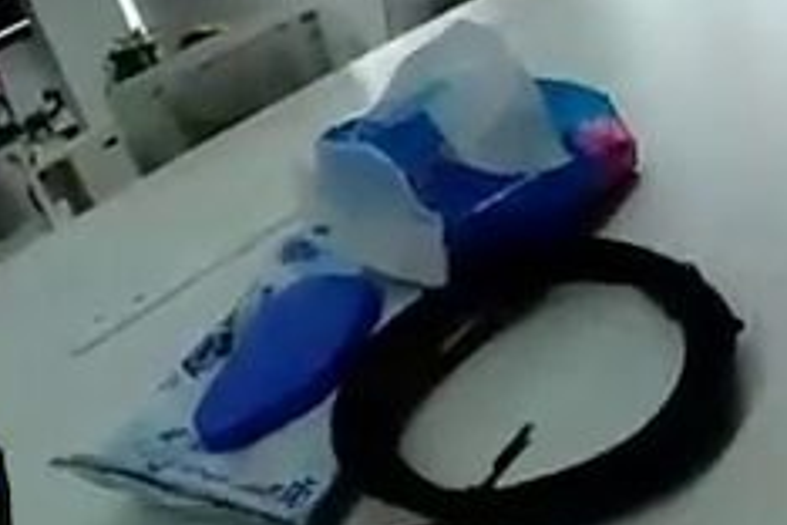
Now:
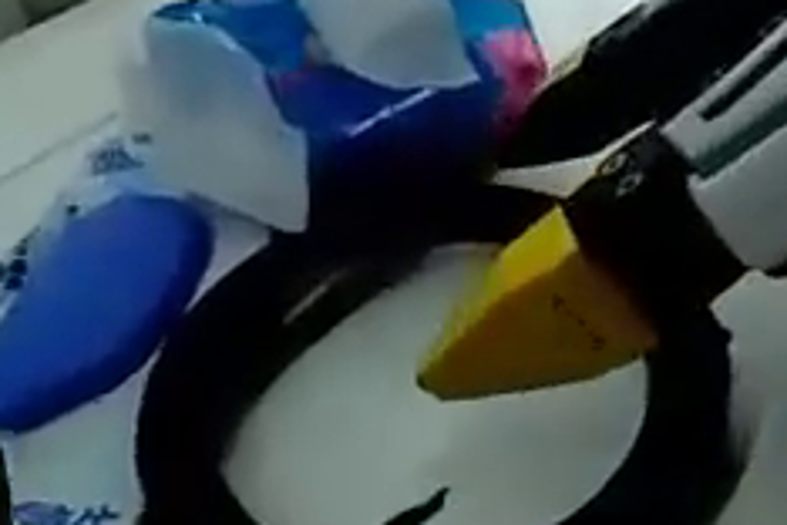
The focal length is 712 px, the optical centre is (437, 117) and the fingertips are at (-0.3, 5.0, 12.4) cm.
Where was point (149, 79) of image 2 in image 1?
[321, 185]
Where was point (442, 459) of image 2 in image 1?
[550, 419]
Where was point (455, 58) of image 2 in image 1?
[553, 147]
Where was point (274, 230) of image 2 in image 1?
[423, 287]
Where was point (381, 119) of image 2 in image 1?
[498, 198]
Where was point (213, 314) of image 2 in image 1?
[388, 345]
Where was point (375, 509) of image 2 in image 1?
[501, 456]
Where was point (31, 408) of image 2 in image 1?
[249, 427]
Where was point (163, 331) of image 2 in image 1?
[346, 364]
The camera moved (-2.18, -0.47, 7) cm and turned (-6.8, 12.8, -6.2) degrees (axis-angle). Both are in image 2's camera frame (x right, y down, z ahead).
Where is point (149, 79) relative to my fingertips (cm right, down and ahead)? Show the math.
Same point in image 1: (321, 185)
Lens distortion: too large to triangulate
Estimated depth ~ 22.0 cm
Right of the camera ~ -9.4 cm
Down from the camera ~ -1.2 cm
From the fingertips = (right, down, depth) - fingertips = (-9.4, -1.2, 22.0) - (-0.3, 5.0, 12.4) = (-9.1, -6.2, 9.6) cm
Between the fingers? no
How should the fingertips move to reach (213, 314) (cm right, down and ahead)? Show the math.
Same point in image 1: (388, 345)
Lens distortion: large, but it has little effect on this depth
Corrected for the turn = (388, 345) rotated by (6.8, -12.8, 6.2) degrees = (206, 247)
Shift in y = 247 - 314 = -67 px
Pixels from centre = 247 - 117 = 130 px
Depth = (focal length * move down - pixels from centre * move ahead) / shift = (712 * (-0.47) - 130 * 7) / (-67) = (-334.64 - 910) / (-67) = -1244.64 / (-67) = 18.6 cm
Right of the camera ~ -6.2 cm
Down from the camera ~ 5.5 cm
From the fingertips = (right, down, depth) - fingertips = (-6.2, 5.5, 18.6) - (-0.3, 5.0, 12.4) = (-5.9, 0.5, 6.2) cm
Between the fingers? no
